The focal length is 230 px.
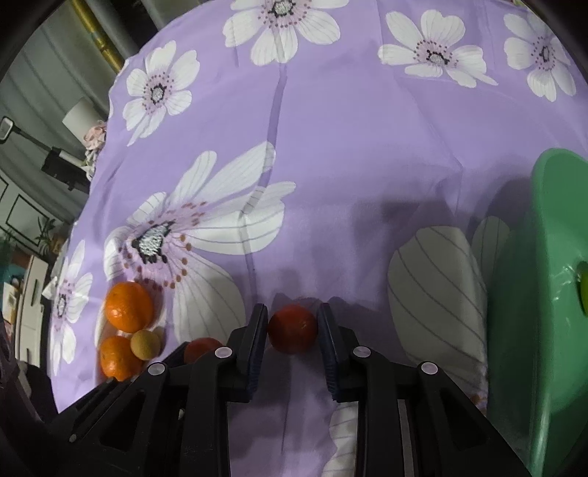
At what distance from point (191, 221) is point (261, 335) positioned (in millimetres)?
111

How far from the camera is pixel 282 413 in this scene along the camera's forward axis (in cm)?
10.9

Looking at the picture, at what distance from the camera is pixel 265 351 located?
5.06 inches

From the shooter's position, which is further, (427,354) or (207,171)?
(207,171)

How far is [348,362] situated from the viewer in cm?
7.3

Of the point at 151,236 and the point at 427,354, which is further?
the point at 151,236

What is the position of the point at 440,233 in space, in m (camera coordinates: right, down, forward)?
(0.076, -0.009, 0.099)

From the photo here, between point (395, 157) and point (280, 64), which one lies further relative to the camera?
point (280, 64)

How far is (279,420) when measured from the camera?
10.7 centimetres

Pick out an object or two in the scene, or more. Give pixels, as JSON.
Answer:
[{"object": "yellow-green fruit", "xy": [582, 293]}, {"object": "green bowl", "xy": [543, 293]}, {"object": "lamp", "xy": [78, 114]}]

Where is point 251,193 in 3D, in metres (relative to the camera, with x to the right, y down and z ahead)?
(-0.034, -0.046, 0.174)

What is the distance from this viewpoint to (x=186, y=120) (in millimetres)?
319

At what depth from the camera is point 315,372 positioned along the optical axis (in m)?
0.115

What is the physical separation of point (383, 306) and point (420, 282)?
0.023 meters

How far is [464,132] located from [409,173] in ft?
0.361

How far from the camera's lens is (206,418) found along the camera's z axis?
0.046 meters

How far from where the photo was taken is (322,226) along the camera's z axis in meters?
0.129

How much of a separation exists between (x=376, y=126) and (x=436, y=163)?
7.4 cm
